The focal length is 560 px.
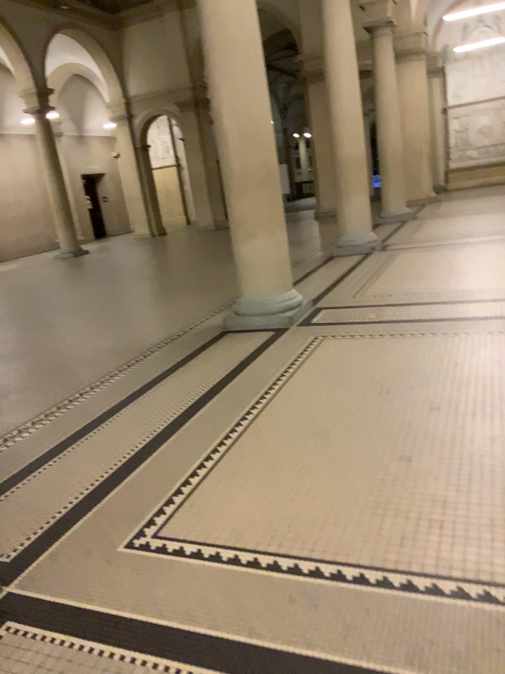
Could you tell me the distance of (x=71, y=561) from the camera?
2213 millimetres

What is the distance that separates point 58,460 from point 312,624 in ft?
6.16

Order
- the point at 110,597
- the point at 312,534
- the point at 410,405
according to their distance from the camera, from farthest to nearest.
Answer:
the point at 410,405
the point at 312,534
the point at 110,597

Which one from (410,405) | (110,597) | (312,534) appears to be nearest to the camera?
(110,597)

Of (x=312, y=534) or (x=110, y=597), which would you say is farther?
(x=312, y=534)

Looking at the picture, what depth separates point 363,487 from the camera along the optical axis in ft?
7.94

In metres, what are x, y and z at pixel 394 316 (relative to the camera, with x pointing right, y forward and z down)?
(1.24, 4.86, -0.12)

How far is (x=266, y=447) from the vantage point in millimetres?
2896

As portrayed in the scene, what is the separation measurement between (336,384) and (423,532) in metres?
1.58

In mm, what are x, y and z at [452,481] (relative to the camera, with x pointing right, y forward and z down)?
(850, 2365, 643)

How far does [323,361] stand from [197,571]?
223cm

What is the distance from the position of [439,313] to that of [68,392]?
3072mm

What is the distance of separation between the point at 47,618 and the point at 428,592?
1286 mm

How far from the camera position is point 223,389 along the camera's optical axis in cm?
381

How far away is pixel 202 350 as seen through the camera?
4785 millimetres

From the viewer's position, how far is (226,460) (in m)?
2.82

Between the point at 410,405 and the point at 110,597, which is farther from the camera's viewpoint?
the point at 410,405

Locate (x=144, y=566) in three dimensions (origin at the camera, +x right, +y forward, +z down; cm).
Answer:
(-40, 212, 89)

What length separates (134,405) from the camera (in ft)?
12.4

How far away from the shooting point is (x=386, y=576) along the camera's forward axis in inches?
73.9

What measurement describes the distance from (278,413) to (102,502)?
1139mm

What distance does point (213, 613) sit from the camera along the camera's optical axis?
1.83 m
